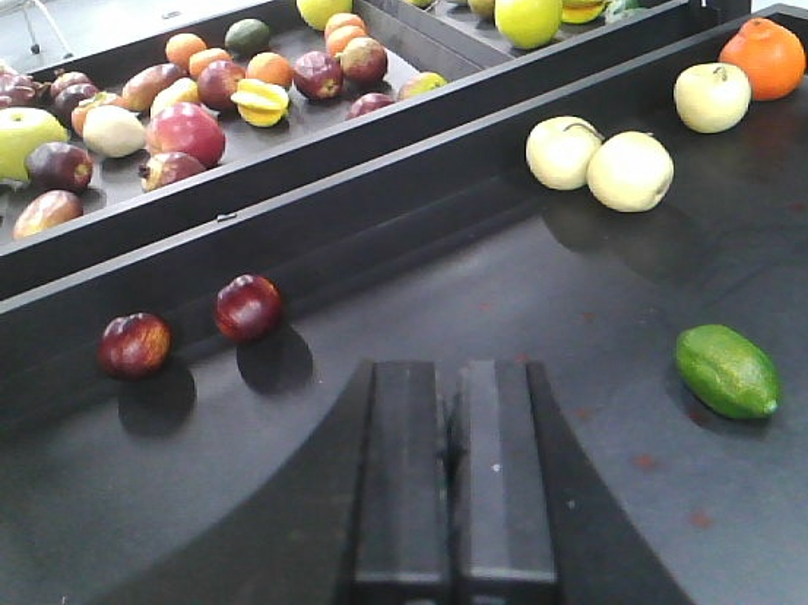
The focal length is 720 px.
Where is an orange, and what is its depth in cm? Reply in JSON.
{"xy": [764, 48], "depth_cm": 85.4}
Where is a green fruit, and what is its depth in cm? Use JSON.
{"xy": [725, 370], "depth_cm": 50.7}
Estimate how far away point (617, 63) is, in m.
1.027
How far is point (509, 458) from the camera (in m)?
0.093
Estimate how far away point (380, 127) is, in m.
0.912
